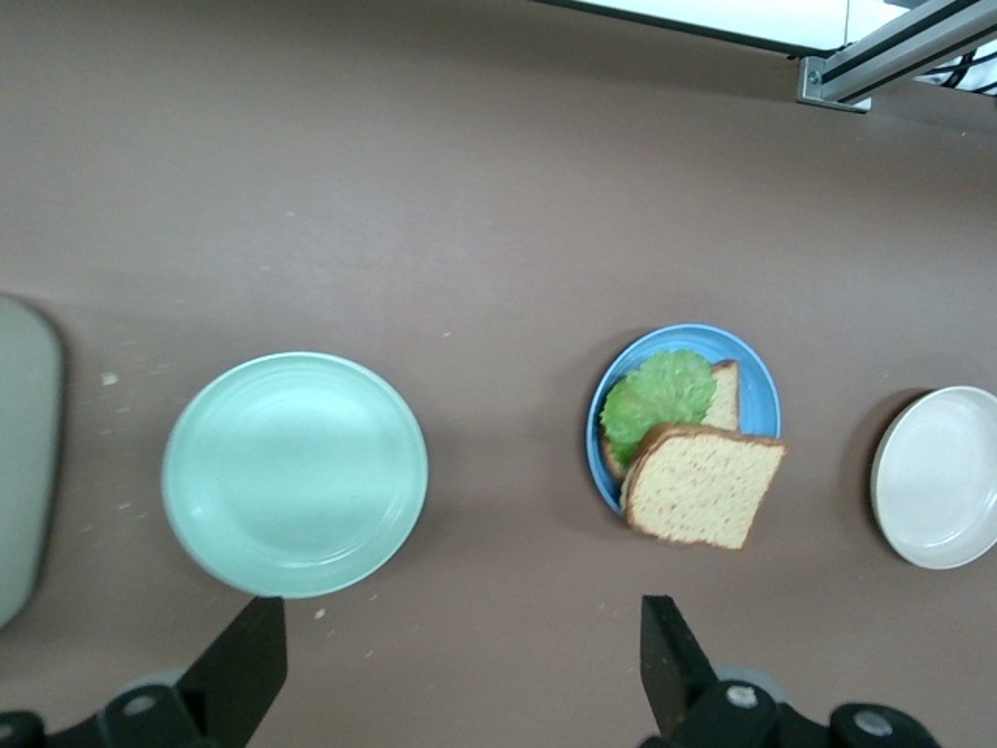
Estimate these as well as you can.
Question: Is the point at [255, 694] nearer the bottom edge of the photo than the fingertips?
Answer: Yes.

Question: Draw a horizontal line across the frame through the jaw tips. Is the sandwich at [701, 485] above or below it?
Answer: The sandwich at [701, 485] appears above the jaw tips in the frame.

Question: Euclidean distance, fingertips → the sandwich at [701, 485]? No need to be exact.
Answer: The gap is 16 inches.

